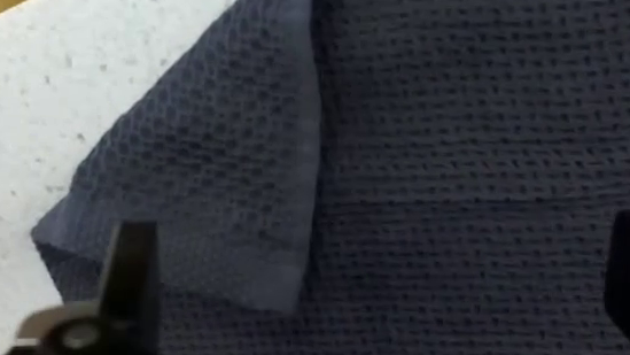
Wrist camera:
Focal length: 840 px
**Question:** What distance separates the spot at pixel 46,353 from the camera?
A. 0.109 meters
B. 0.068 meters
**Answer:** A

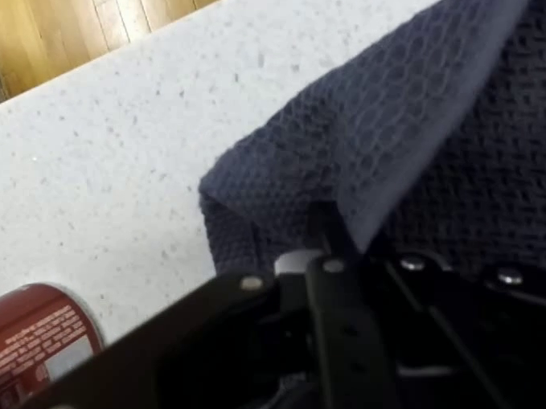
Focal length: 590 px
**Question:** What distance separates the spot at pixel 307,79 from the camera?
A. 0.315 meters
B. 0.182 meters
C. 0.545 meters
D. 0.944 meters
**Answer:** B

